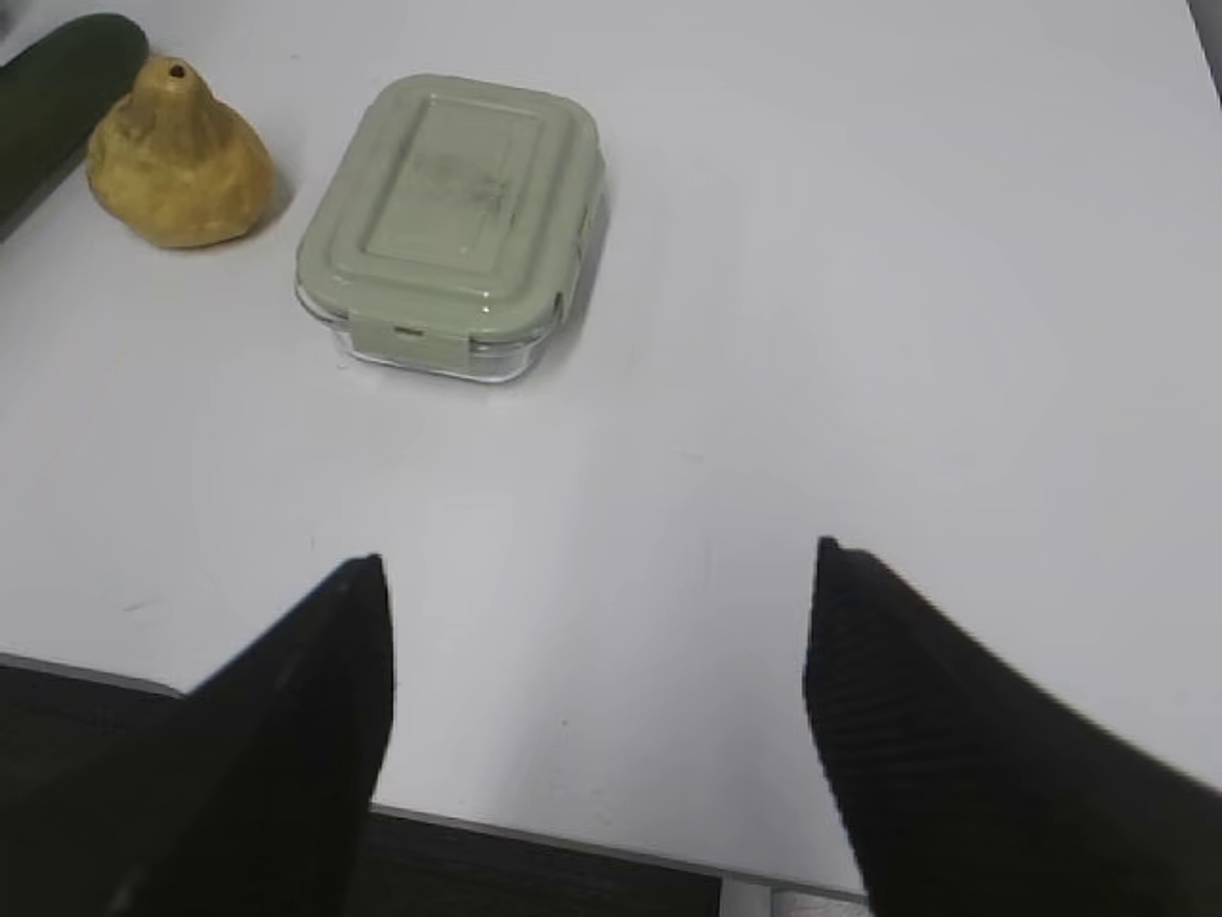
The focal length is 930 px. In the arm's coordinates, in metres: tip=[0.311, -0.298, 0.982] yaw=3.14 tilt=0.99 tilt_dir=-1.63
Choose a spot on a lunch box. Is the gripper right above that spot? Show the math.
Lunch box: at (453, 222)
Where the gripper would land: (534, 860)
Gap right in the picture ≈ -0.040 m
Gap up in the picture ≈ 0.227 m
Picture right, in the arm's axes = (cos(yaw), sin(yaw)) = (cos(3.14), sin(3.14)) = (-1.000, 0.002)
Picture up, in the arm's axes = (-sin(yaw), cos(yaw)) = (-0.002, -1.000)
Move = gap right * picture right + gap up * picture up = -0.040 * (-1.000, 0.002) + 0.227 * (-0.002, -1.000) = (0.040, -0.227) m
New position = tip + move = (0.311, -0.298) + (0.040, -0.227) = (0.351, -0.525) m
Length of the move = sqrt(0.040^2 + (-0.227)^2) = 0.230 m
Lined up (within 0.02 m)? 0.230 >= 0.02, so no
